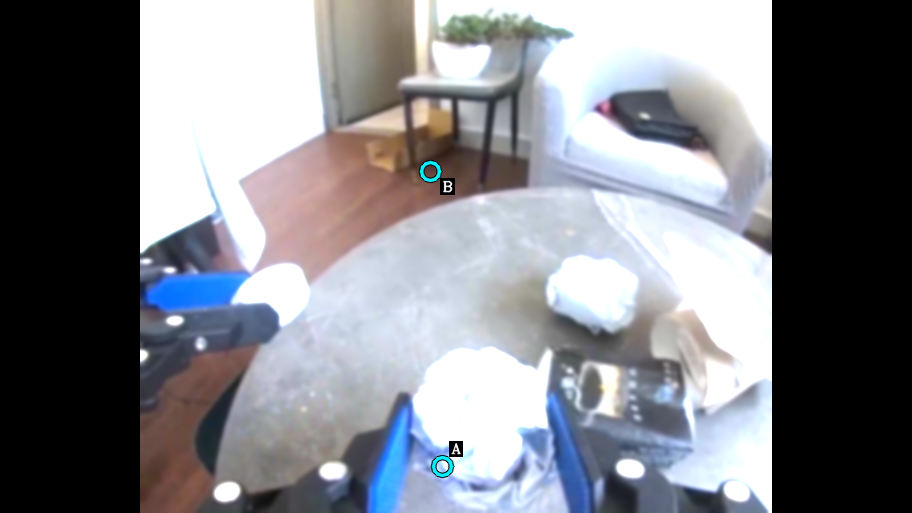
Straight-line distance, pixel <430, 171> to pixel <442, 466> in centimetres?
The segment joining pixel <430, 171> and pixel <442, 466> has a length of 159.1 cm.
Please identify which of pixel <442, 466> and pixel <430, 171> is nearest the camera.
From the camera's viewpoint, the closer of pixel <442, 466> and pixel <430, 171> is pixel <442, 466>.
